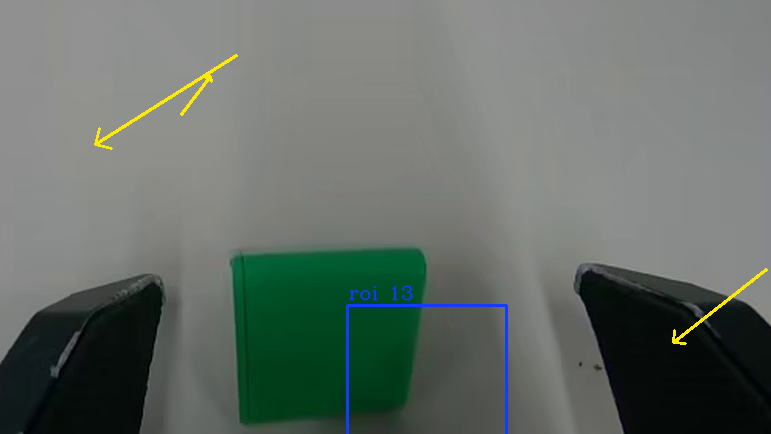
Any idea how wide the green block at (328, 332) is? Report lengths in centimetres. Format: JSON {"value_cm": 3.1}
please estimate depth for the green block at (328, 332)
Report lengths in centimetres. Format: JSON {"value_cm": 10.0}
